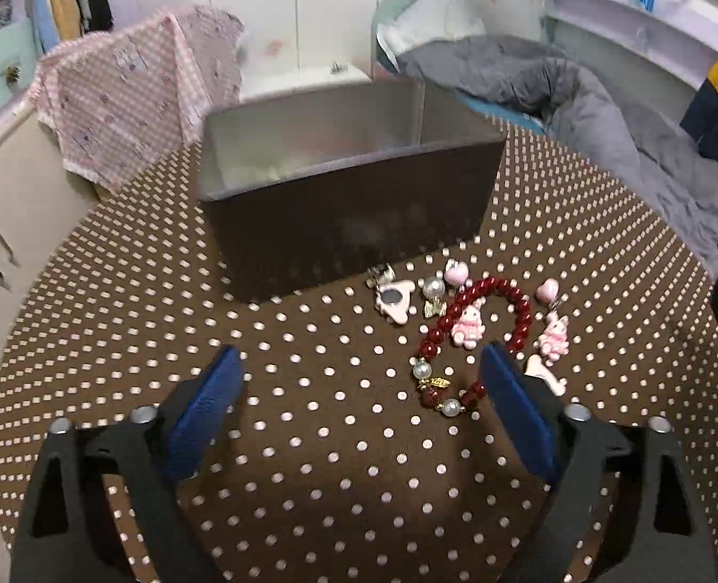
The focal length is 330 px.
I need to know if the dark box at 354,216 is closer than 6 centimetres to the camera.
No.
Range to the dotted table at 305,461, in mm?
116 millimetres.
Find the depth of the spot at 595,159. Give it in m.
0.564 metres.
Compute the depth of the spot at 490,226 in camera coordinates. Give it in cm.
19.4 centimetres.
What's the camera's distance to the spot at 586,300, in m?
0.159 metres.
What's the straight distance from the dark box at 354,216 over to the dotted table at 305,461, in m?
0.103 metres.
